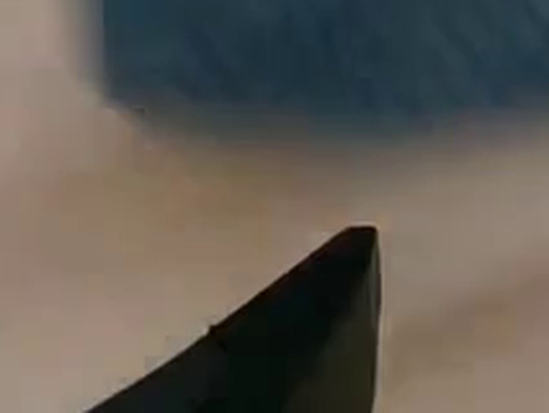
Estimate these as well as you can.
Give me the depth of point (225, 156).
Point (225, 156) sits about 0.190m away.

How far from point (431, 187) is point (197, 73)?
It comes to 0.059m.

How far from the camera would you say point (32, 261) is?
0.193m.

How far does point (519, 96) lie from the point of view of this shot?
Approximately 0.189m.

How far is point (442, 251) from me, looking through this camera?
Estimated at 0.196m.

how far is point (282, 161) from point (32, 261) in real life
They're about 0.057m apart.

